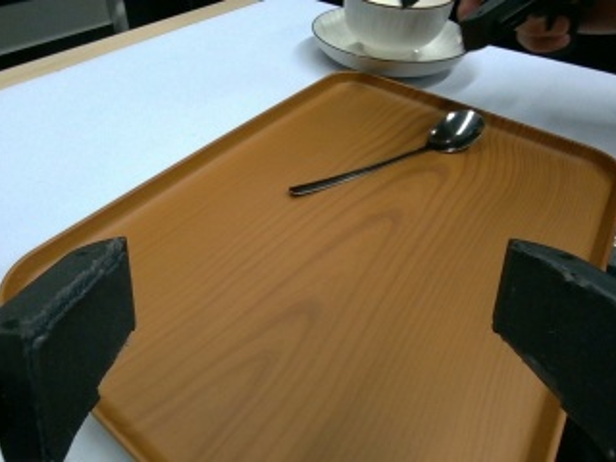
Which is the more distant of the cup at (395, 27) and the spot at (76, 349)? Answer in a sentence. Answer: Looking at the cup at (395, 27) and the spot at (76, 349), the one further back is the cup at (395, 27).
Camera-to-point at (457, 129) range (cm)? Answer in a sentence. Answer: From the lens, the point at (457, 129) is about 35.6 centimetres away.
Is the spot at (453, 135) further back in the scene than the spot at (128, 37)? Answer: Nope.
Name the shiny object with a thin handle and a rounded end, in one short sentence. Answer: It is a metal spoon.
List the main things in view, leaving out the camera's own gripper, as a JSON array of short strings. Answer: ["brown wood-grain tray", "spoon", "white cup", "white saucer", "white tabletop"]
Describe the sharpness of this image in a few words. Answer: Slightly soft and grainy
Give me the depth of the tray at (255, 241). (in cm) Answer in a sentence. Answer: Measured from the camera, the tray at (255, 241) is 26.7 centimetres away.
